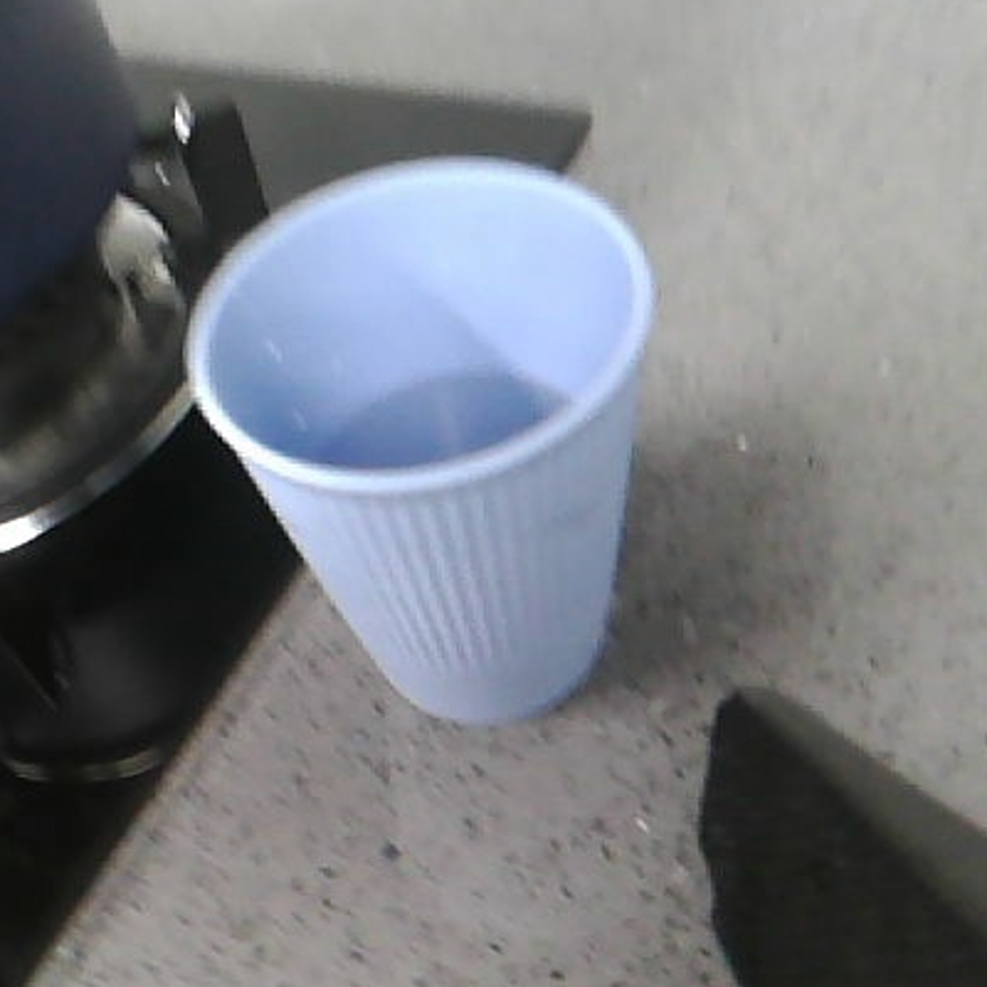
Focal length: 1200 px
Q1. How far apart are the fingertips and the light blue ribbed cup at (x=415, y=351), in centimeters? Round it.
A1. Close to 15 centimeters.

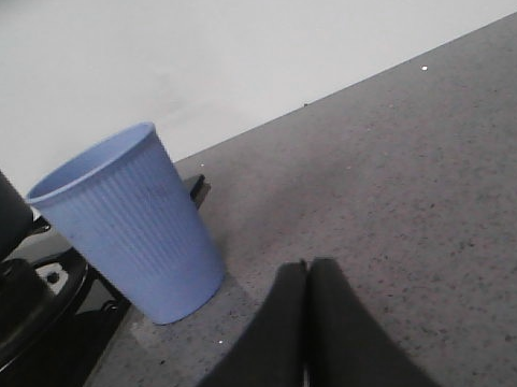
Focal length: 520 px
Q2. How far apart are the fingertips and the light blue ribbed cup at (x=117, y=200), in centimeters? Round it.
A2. Close to 19 centimeters.

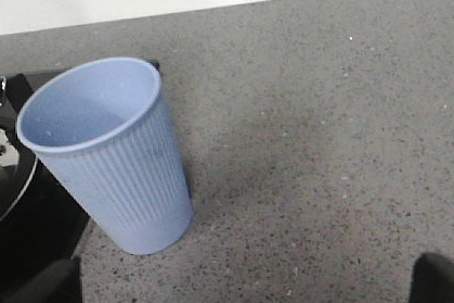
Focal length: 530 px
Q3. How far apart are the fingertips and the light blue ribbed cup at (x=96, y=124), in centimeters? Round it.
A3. Close to 25 centimeters.

